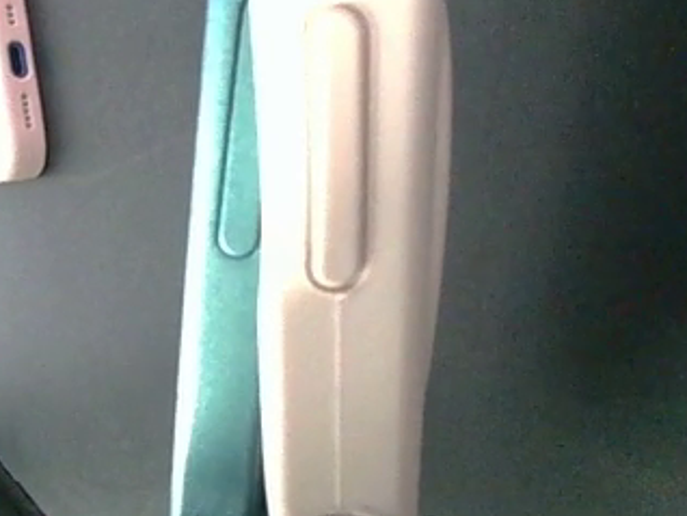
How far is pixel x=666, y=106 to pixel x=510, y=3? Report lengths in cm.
3.1
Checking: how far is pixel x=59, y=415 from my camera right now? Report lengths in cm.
31.3
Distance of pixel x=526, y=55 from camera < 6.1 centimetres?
No
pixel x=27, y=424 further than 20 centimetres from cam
Yes
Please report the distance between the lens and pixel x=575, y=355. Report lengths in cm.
13.4
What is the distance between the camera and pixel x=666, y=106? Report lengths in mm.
116
